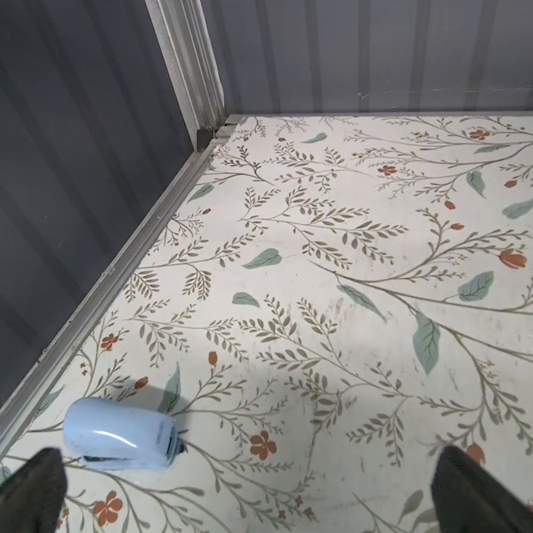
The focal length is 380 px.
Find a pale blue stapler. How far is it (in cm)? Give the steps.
Location: (117, 437)
Opposite edges: (63, 424), (182, 452)
Size in the image = sqrt((182 - 63)^2 + (452 - 424)^2) = 122 px
Physical size: about 6.8 cm
Distance = focal length * physical size / size in the image = 380 * 6.8 / 122 = 21.2 cm
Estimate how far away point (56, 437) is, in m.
0.24
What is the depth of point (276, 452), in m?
0.21
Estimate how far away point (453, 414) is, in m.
0.20
